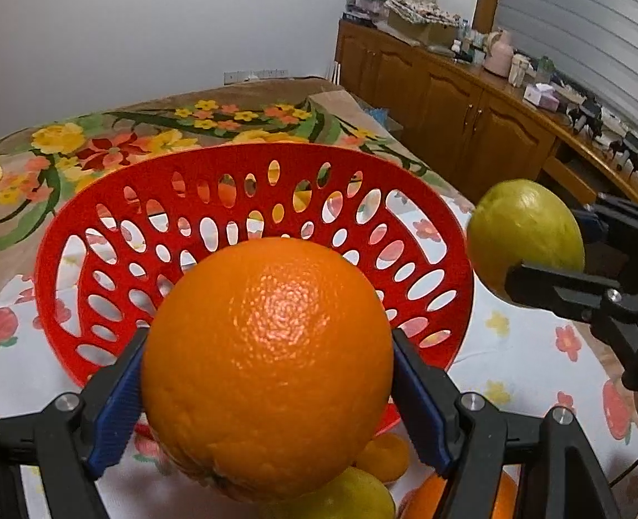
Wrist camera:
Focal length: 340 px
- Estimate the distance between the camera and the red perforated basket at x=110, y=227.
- 198 mm
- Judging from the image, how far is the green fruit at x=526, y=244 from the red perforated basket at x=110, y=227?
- 239 mm
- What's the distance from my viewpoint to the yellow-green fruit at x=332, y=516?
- 123 mm
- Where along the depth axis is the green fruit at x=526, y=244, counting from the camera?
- 123 mm
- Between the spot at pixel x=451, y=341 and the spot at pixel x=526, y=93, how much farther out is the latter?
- 953 mm
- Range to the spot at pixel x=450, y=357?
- 148 mm
